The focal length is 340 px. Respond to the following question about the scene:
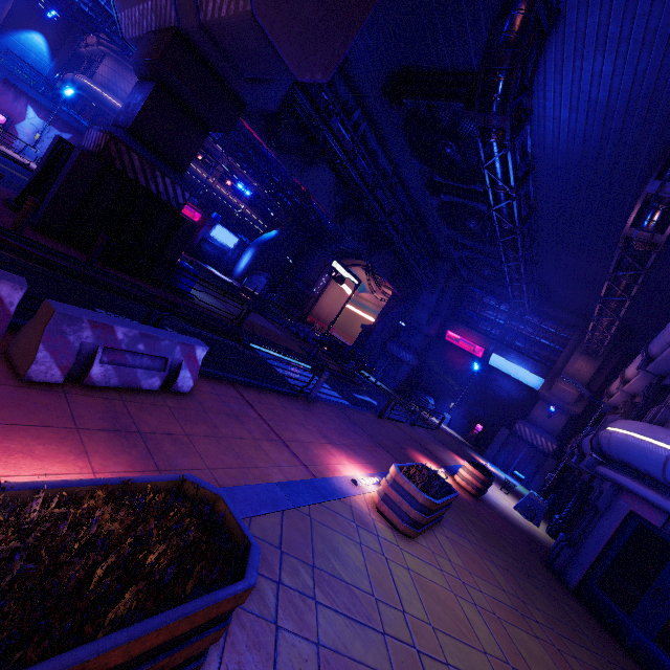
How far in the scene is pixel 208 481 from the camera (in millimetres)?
4199

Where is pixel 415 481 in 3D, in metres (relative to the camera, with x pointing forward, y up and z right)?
(6.40, -2.79, 1.53)

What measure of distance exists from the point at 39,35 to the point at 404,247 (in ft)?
152

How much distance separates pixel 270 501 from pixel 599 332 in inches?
831

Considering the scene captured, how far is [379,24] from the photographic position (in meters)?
12.5

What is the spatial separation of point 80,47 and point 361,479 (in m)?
54.6

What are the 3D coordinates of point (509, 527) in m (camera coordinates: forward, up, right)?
(10.95, -6.28, 5.70)

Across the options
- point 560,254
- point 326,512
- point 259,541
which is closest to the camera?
point 259,541

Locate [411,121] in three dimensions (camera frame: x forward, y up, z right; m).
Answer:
(14.98, 9.53, 3.44)

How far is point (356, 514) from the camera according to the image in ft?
18.5

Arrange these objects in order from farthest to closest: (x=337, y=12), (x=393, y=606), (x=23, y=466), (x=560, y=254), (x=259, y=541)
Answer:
(x=560, y=254)
(x=337, y=12)
(x=393, y=606)
(x=259, y=541)
(x=23, y=466)

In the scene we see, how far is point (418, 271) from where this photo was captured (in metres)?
26.9

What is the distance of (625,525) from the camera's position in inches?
340

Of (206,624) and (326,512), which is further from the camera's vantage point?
(326,512)

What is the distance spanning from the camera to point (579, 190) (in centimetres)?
1401

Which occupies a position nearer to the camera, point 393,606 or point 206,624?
point 206,624

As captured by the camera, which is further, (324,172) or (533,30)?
(324,172)

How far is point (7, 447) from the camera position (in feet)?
9.83

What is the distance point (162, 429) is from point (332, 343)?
22.8m

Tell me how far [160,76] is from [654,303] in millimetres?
24759

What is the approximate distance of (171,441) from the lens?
4480 mm

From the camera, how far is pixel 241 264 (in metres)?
41.1

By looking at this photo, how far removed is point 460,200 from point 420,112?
543 cm
